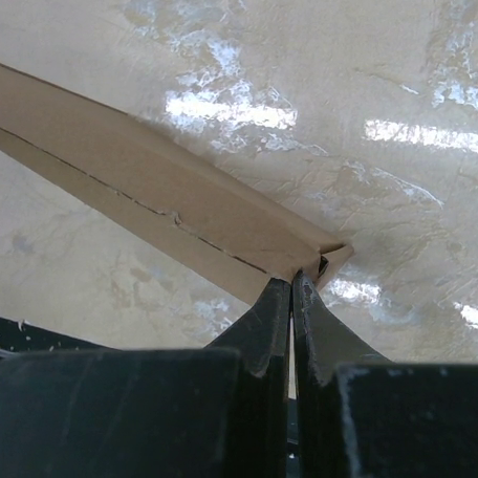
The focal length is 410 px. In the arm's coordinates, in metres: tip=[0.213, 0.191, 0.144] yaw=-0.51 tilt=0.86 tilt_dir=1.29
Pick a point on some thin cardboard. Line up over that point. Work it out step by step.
Thin cardboard: pixel (48, 137)
Spot straight below the gripper: (345, 249)
Offset right in the image ≈ -0.116 m
Offset up in the image ≈ 0.059 m
Image right, in the arm's axes = (cos(yaw), sin(yaw)) = (cos(-0.51), sin(-0.51)) = (0.873, -0.488)
Image up, in the arm's axes = (-sin(yaw), cos(yaw)) = (0.488, 0.873)
Move = offset right × image right + offset up × image up = -0.116 × (0.873, -0.488) + 0.059 × (0.488, 0.873) = (-0.072, 0.108) m
Target = tip + move = (0.213, 0.191) + (-0.072, 0.108) = (0.141, 0.299) m
Length of the move = √((-0.072)² + 0.108²) = 0.130 m
Lined up already (within 0.02 m)? 0.130 ≥ 0.02, so no
